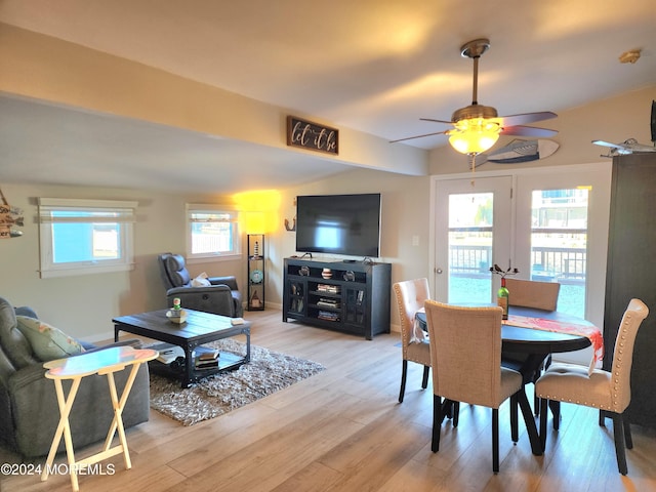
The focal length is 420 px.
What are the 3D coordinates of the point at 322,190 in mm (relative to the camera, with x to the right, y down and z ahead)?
(-84, -834, 6309)

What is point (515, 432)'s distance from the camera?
9.04 feet

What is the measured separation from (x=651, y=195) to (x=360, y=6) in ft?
7.60

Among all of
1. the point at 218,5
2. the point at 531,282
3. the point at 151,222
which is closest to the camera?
the point at 218,5

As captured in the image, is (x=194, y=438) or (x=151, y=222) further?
(x=151, y=222)

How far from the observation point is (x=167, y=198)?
5.87 meters

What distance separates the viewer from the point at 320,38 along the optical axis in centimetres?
242

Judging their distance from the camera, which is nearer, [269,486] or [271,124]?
[269,486]

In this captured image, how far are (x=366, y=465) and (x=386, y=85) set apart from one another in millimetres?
2629

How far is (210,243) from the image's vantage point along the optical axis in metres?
6.55

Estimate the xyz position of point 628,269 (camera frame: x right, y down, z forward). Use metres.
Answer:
(2.10, 0.16, 2.96)

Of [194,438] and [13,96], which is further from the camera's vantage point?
[194,438]

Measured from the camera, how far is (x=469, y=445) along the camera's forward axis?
276 centimetres

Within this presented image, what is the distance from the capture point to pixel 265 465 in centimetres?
252

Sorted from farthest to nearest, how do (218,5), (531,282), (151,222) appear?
(151,222), (531,282), (218,5)

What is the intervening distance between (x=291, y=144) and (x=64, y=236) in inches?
126

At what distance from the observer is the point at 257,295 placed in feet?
22.7

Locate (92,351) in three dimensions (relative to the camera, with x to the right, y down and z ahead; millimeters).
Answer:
(-1528, 683, 2746)

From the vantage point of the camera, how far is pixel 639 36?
2.76 metres

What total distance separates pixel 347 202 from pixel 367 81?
270 centimetres

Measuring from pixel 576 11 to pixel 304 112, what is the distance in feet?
6.55

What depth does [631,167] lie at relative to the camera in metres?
2.92

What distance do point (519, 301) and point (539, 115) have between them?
183 cm
